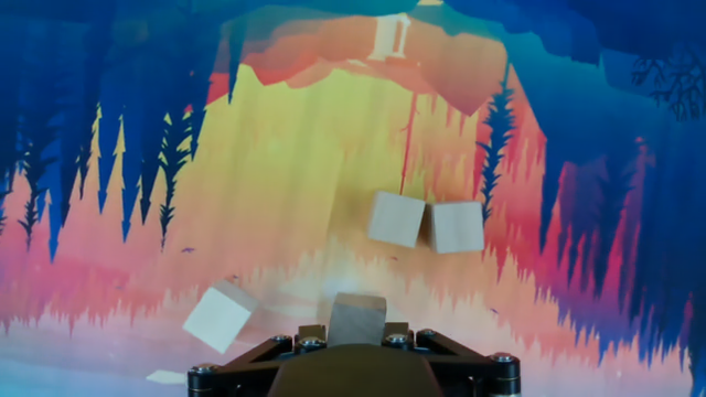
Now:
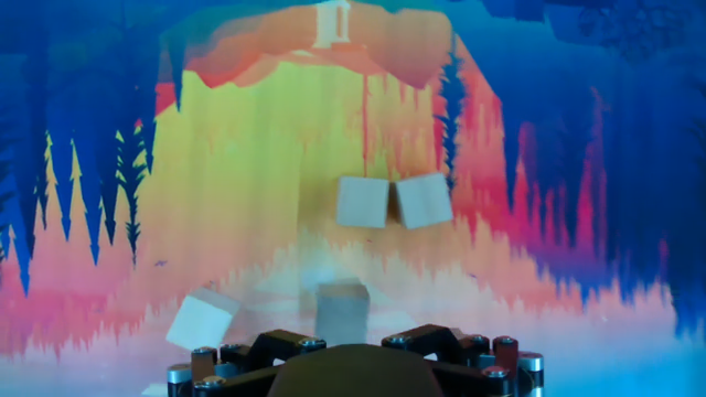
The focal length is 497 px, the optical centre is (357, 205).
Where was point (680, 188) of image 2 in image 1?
out of view
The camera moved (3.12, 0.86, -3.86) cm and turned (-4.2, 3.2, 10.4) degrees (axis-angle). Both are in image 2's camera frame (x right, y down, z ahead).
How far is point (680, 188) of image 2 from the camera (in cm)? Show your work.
Match in image 1: out of view, so can't triangulate
Depth ≈ 40.7 cm
